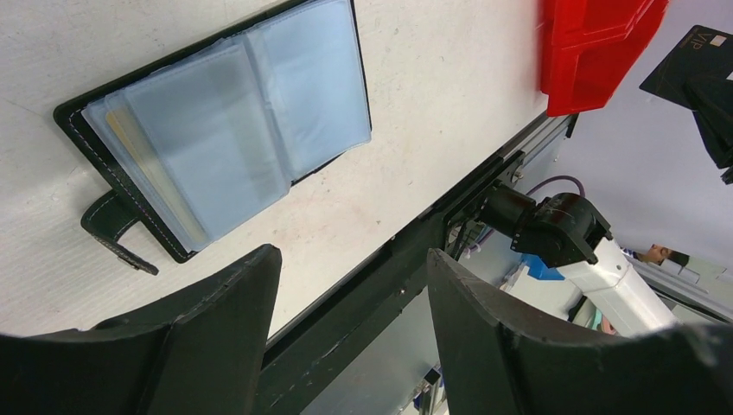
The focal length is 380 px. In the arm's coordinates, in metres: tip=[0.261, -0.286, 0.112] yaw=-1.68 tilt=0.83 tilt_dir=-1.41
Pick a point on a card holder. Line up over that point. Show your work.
Card holder: pixel (209, 129)
Spot straight below the gripper: (231, 167)
Gap right in the picture ≈ -0.006 m
Gap up in the picture ≈ 0.025 m
Picture right, in the arm's axes = (cos(yaw), sin(yaw)) = (cos(-1.68), sin(-1.68)) = (-0.109, -0.994)
Picture up, in the arm's axes = (-sin(yaw), cos(yaw)) = (0.994, -0.109)
Move = gap right × picture right + gap up × picture up = -0.006 × (-0.109, -0.994) + 0.025 × (0.994, -0.109) = (0.026, 0.003) m
Goal = tip + move = (0.261, -0.286) + (0.026, 0.003) = (0.287, -0.283) m
Distance to move = √(0.026² + 0.003²) = 0.026 m
Lined up already (within 0.02 m)? 0.026 ≥ 0.02, so no
